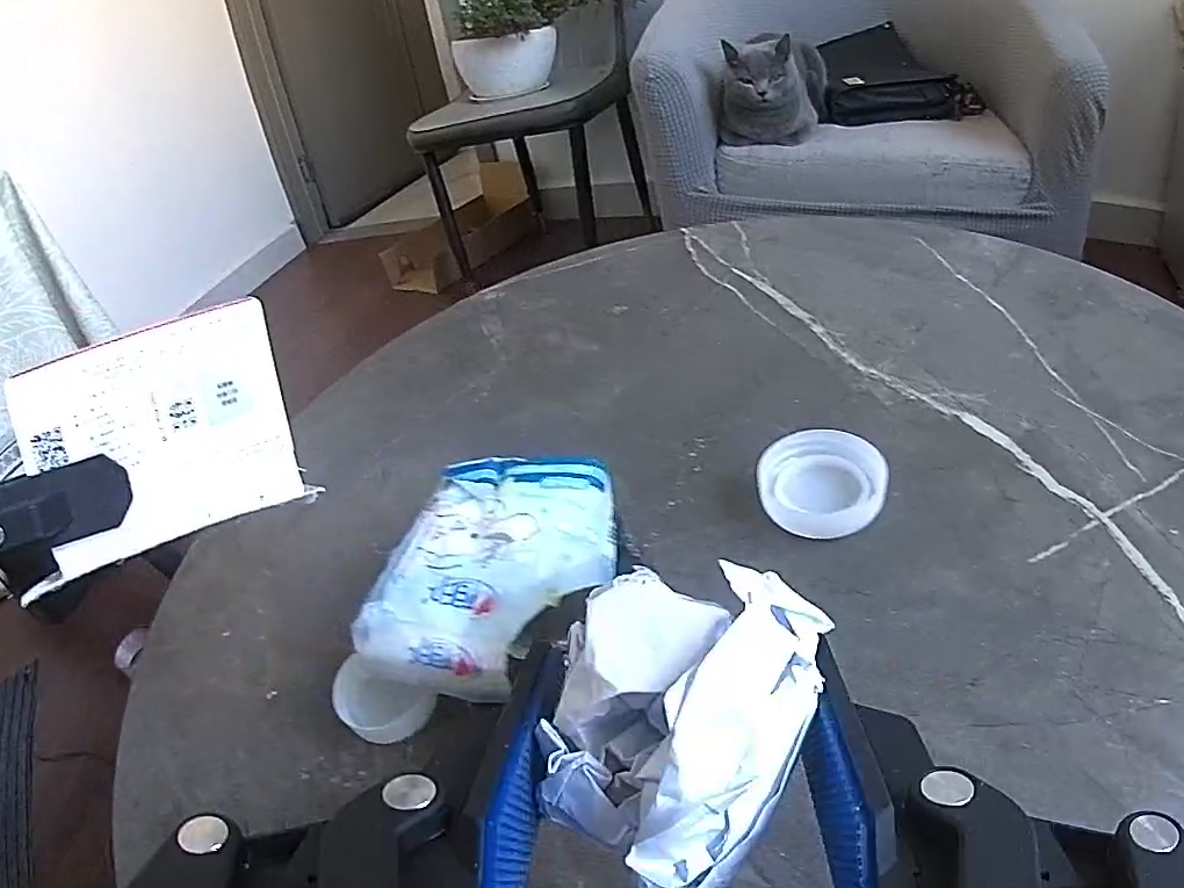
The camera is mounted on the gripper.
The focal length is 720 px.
> Given the small white cup and the white lid, return the one closer to the camera. Reply in plain English.
It's the small white cup.
> I want to know how far the round grey marble table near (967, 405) is from the camera. In cm, please. Reply in plain English.
I'd estimate 25.0 centimetres.
> What's the minimum gripper opening that fits around the white lid, in cm? Reply in plain English.
4.2 centimetres or so.
> What distance separates the blue-white packet from the camera, in cm? Reply in plain English.
Around 16.9 centimetres.
